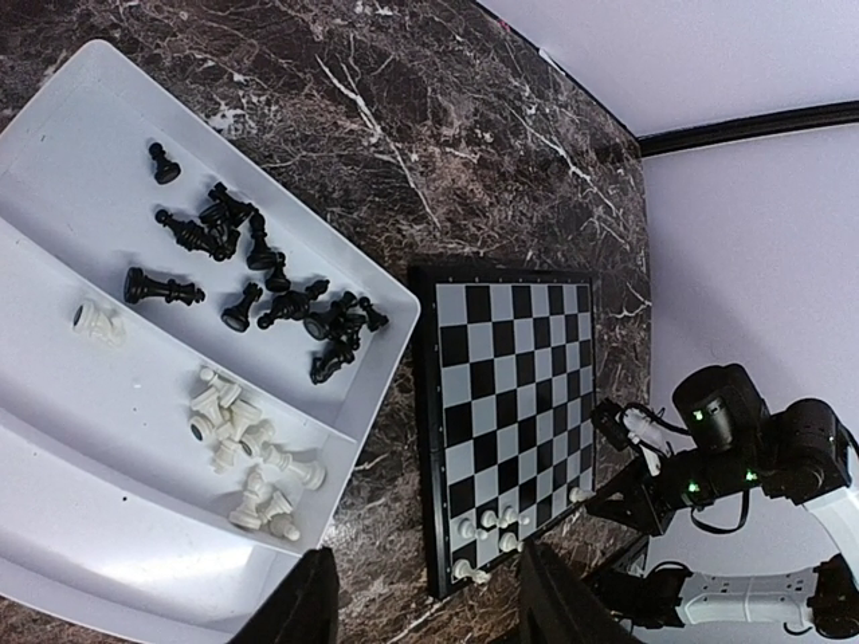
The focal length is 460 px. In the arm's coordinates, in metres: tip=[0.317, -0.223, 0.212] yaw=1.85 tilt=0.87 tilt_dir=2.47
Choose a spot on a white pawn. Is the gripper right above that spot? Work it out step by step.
White pawn: at (312, 472)
Going straight down, the gripper lands at: (185, 434)
Offset right in the picture ≈ 0.075 m
Offset up in the picture ≈ -0.030 m
Picture right, in the arm's axes = (cos(yaw), sin(yaw)) = (cos(1.85), sin(1.85)) = (-0.276, 0.961)
Picture up, in the arm's axes = (-sin(yaw), cos(yaw)) = (-0.961, -0.276)
Move = offset right × picture right + offset up × picture up = 0.075 × (-0.276, 0.961) + (-0.030) × (-0.961, -0.276) = (0.008, 0.080) m
Goal = tip + move = (0.317, -0.223) + (0.008, 0.080) = (0.325, -0.143) m
Distance to move = √(0.008² + 0.080²) = 0.080 m
Lined up (within 0.02 m)? 0.080 ≥ 0.02, so no
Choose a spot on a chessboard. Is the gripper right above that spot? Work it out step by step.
Chessboard: at (505, 395)
Going straight down, the gripper lands at: (185, 434)
Offset right in the picture ≈ 0.269 m
Offset up in the picture ≈ 0.003 m
Picture right, in the arm's axes = (cos(yaw), sin(yaw)) = (cos(1.85), sin(1.85)) = (-0.276, 0.961)
Picture up, in the arm's axes = (-sin(yaw), cos(yaw)) = (-0.961, -0.276)
Move = offset right × picture right + offset up × picture up = 0.269 × (-0.276, 0.961) + 0.003 × (-0.961, -0.276) = (-0.077, 0.258) m
Goal = tip + move = (0.317, -0.223) + (-0.077, 0.258) = (0.240, 0.035) m
Distance to move = √((-0.077)² + 0.258²) = 0.269 m
Lined up (within 0.02 m)? 0.269 ≥ 0.02, so no
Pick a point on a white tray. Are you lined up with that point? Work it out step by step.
White tray: at (82, 195)
Going straight down, the gripper lands at: (185, 434)
Offset right in the picture ≈ -0.063 m
Offset up in the picture ≈ 0.131 m
Picture right, in the arm's axes = (cos(yaw), sin(yaw)) = (cos(1.85), sin(1.85)) = (-0.276, 0.961)
Picture up, in the arm's axes = (-sin(yaw), cos(yaw)) = (-0.961, -0.276)
Move = offset right × picture right + offset up × picture up = -0.063 × (-0.276, 0.961) + 0.131 × (-0.961, -0.276) = (-0.109, -0.097) m
Goal = tip + move = (0.317, -0.223) + (-0.109, -0.097) = (0.208, -0.320) m
Distance to move = √((-0.109)² + (-0.097)²) = 0.146 m
Lined up (within 0.02 m)? 0.146 ≥ 0.02, so no
